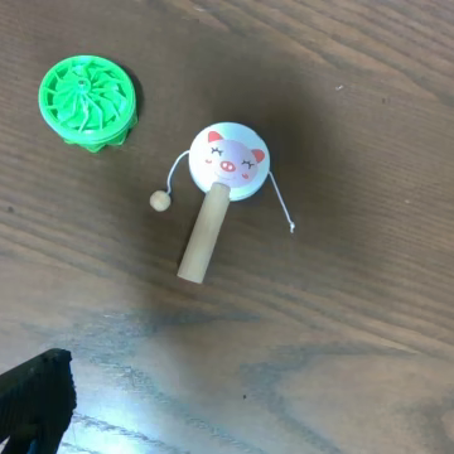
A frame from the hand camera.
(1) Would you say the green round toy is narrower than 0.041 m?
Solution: no
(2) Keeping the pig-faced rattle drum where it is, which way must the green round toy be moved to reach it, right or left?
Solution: right
